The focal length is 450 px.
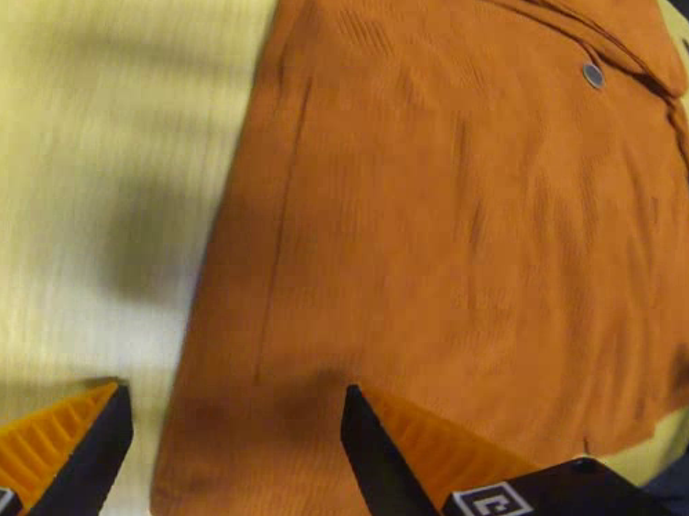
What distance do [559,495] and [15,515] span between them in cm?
11.4

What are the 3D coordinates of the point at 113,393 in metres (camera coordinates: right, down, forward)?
(-0.074, 0.054, 0.127)

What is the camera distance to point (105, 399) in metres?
0.12

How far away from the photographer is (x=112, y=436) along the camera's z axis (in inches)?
4.71

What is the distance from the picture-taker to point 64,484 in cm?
7.7

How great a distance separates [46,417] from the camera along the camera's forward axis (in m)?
0.10

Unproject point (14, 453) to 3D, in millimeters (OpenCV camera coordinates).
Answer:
(-80, 62, 80)

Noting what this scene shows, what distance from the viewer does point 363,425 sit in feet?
0.45

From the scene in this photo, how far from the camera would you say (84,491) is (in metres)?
0.09

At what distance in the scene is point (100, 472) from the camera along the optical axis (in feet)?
0.34

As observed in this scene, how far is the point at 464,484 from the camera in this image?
94 millimetres

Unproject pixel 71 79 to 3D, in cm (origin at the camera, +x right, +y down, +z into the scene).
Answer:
(-10.9, -8.3, 14.1)

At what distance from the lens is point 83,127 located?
144 mm

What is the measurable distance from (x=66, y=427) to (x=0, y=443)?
0.89 inches
